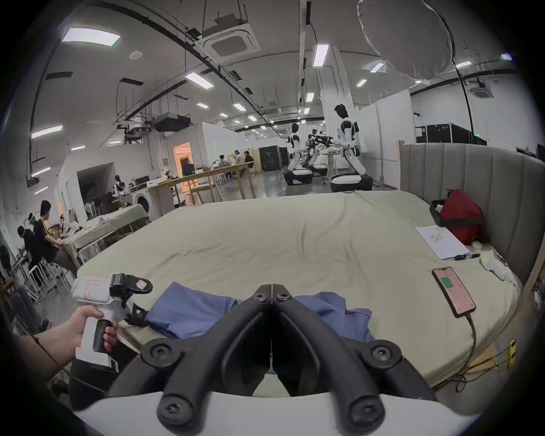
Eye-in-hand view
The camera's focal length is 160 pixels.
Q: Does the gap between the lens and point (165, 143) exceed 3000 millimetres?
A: Yes
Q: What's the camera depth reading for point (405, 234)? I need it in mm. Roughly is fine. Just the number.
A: 453
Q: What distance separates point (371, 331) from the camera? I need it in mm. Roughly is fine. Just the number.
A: 208
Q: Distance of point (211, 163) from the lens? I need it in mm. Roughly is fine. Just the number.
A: 6792
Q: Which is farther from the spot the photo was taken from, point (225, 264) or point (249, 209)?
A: point (249, 209)
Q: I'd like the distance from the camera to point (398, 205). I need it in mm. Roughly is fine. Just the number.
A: 682
